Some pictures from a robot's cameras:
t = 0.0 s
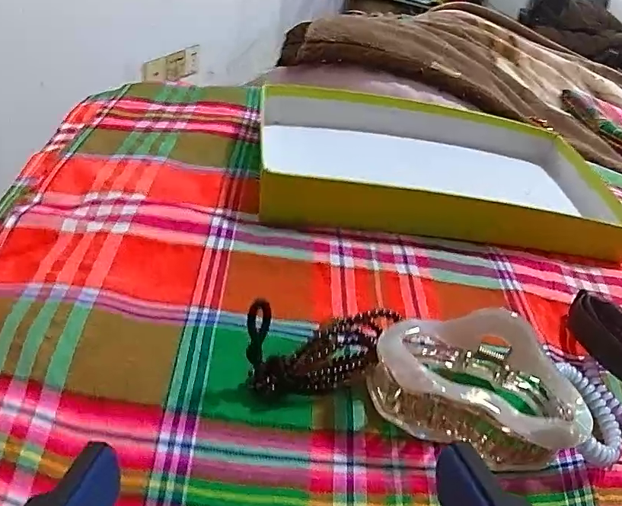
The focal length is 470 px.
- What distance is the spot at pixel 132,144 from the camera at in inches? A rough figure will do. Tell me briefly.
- About 13 inches.
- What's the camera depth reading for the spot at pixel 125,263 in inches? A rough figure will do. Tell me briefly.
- Estimated at 9 inches.
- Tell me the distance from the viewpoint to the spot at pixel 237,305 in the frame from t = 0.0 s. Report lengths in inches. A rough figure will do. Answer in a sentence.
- That's 8 inches.
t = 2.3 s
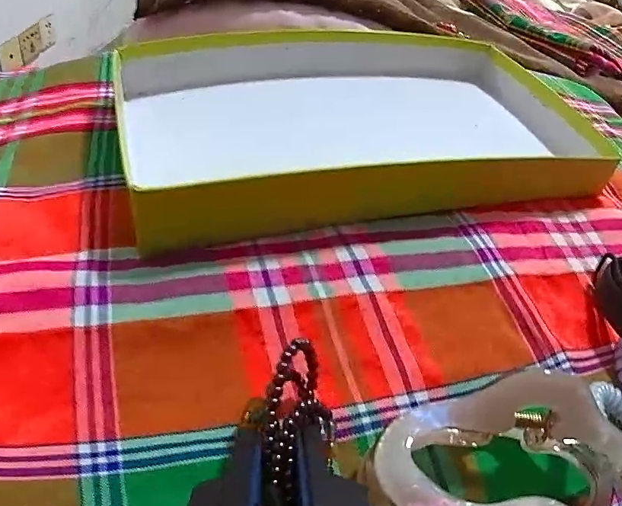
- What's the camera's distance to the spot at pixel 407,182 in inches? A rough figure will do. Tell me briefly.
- Estimated at 8 inches.
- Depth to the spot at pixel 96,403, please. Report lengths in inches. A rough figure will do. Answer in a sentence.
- It's 5 inches away.
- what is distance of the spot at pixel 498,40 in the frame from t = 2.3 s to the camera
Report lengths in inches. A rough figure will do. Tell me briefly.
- 23 inches.
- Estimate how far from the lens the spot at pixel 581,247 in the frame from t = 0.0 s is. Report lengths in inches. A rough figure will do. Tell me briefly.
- Looks like 12 inches.
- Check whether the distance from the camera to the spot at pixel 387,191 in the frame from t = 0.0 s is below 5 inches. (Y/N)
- N.
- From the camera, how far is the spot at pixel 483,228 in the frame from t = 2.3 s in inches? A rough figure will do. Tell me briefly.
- 8 inches.
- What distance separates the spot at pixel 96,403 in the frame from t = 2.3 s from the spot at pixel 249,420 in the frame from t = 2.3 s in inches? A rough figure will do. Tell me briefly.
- About 2 inches apart.
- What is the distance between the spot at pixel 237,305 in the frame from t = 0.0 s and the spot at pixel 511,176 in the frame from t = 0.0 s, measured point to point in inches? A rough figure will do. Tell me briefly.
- approx 11 inches
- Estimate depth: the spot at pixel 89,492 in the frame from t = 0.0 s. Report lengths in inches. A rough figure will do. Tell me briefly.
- Approximately 3 inches.
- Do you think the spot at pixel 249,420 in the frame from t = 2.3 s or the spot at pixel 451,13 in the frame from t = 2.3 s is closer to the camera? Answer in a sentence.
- The spot at pixel 249,420 in the frame from t = 2.3 s is closest.
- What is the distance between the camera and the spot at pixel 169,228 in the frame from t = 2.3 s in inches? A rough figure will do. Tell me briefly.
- Somewhere near 7 inches.
